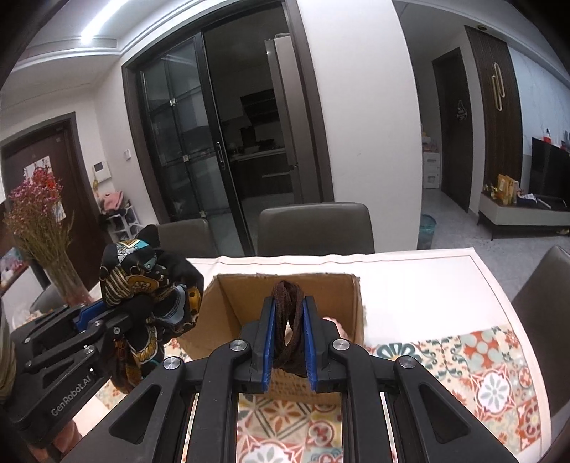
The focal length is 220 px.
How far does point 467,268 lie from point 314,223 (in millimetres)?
480

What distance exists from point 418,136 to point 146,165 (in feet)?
6.866

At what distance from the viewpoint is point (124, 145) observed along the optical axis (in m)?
1.430

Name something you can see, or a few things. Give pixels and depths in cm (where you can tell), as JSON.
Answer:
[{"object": "brown suede-like band", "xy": [288, 320]}, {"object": "cardboard box", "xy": [228, 298], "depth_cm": 38.2}, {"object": "patterned tablecloth", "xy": [481, 374]}]

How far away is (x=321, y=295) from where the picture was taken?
33.1 centimetres

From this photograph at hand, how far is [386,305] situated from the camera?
42.0cm

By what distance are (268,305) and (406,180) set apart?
1380 mm

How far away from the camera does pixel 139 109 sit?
1.308 metres

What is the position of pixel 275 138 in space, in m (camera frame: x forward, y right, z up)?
(3.342, -0.215, 1.779)

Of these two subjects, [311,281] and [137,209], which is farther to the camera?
[137,209]

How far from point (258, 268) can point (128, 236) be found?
5.972ft

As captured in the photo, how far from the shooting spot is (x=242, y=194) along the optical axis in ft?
11.602

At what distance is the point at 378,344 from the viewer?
34.5 cm

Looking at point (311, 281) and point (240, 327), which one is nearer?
point (311, 281)

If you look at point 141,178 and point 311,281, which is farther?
point 141,178

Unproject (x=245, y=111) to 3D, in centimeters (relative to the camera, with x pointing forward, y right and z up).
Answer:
(303.4, -68.7, 216.4)

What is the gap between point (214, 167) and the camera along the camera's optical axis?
1.548 meters

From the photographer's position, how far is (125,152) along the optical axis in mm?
1466
